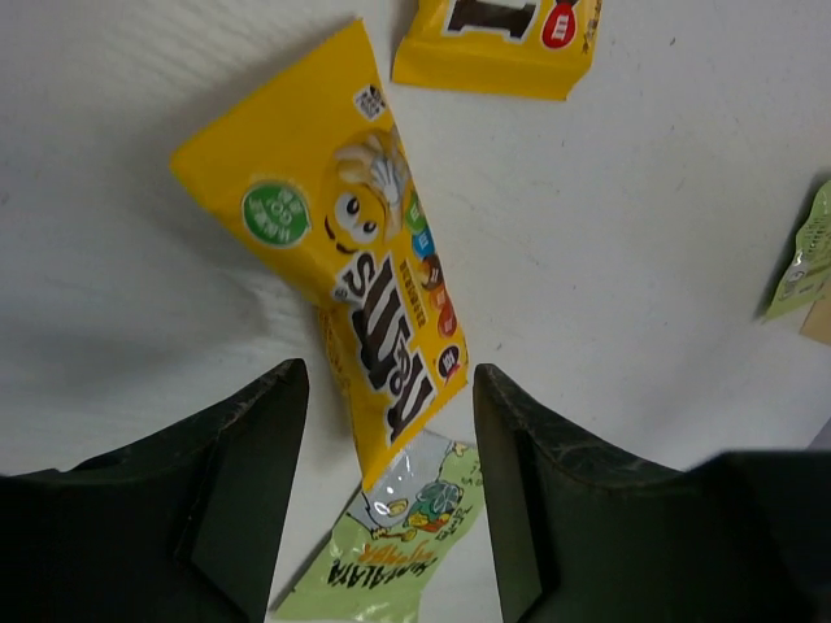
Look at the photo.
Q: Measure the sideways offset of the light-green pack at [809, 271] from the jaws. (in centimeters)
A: Should be 29.1 centimeters to the right.
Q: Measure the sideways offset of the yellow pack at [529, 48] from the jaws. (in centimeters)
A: Should be 4.1 centimeters to the right.
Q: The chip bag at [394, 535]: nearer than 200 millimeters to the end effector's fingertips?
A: Yes
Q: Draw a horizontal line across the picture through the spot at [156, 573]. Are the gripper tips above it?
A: Yes.
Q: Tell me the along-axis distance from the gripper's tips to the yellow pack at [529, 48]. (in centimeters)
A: The yellow pack at [529, 48]: 7.3 centimeters.
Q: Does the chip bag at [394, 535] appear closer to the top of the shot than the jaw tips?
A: No.
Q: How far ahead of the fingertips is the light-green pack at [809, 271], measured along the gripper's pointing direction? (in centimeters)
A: It's 17.2 centimeters.
